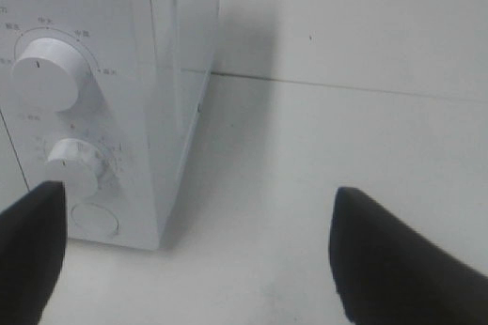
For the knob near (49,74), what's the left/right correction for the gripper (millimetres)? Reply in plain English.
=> Seen from the wrist camera, the knob near (49,74) is offset from the fingertips by 77 millimetres left.
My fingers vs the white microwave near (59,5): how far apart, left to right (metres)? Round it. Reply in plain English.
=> The horizontal offset in the image from the tool tip to the white microwave near (59,5) is 0.07 metres left.
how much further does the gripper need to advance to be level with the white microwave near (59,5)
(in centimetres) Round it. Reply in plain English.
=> To be level with the white microwave near (59,5), the gripper must still advance 14 centimetres.
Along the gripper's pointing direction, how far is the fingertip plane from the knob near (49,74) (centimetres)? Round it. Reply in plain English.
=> The knob near (49,74) lies ahead of the gripper tips, along the gripper axis, by 13 centimetres.
